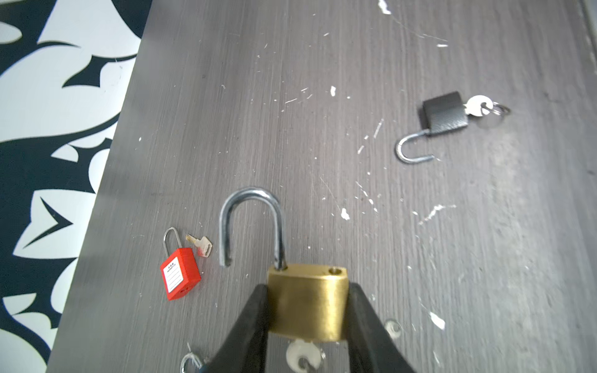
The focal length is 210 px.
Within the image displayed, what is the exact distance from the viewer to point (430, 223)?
0.180 metres

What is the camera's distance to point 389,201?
0.197 metres

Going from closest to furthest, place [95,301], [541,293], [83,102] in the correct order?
[541,293]
[95,301]
[83,102]

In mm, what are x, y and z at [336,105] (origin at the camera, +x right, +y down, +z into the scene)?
(36, -79, 244)

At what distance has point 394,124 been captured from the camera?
0.694ft

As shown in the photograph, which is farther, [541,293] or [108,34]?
[108,34]

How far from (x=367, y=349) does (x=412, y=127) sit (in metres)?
0.190

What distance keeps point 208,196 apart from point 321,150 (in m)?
0.175

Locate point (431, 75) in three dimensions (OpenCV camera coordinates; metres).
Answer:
(0.125, -0.096, 0.208)

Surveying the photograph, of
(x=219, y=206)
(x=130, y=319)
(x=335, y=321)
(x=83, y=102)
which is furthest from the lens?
(x=83, y=102)

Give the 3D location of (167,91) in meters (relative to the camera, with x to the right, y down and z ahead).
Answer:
(-0.274, -0.160, 0.409)

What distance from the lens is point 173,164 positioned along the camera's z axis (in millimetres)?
346

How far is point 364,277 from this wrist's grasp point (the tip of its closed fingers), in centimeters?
11.6

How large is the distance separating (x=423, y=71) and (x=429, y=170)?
98 mm

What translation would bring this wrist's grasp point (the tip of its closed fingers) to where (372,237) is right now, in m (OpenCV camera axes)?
(0.063, 0.001, 0.102)

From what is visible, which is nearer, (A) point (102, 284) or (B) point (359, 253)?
(B) point (359, 253)

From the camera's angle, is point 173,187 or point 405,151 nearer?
point 405,151

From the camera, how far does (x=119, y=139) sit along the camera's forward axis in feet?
1.454

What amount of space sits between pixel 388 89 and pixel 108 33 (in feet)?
2.170

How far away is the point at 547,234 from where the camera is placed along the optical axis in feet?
0.491

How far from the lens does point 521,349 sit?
0.467ft

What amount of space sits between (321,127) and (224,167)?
0.488 ft

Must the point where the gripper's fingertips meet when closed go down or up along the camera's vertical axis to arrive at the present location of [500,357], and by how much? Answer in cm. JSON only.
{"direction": "down", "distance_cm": 6.7}

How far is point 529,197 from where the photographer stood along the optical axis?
0.158 m

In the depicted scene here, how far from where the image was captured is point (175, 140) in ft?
1.184

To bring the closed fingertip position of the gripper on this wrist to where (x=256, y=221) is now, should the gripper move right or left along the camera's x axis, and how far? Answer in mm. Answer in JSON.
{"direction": "left", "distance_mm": 60}

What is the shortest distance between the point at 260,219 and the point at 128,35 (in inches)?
24.29
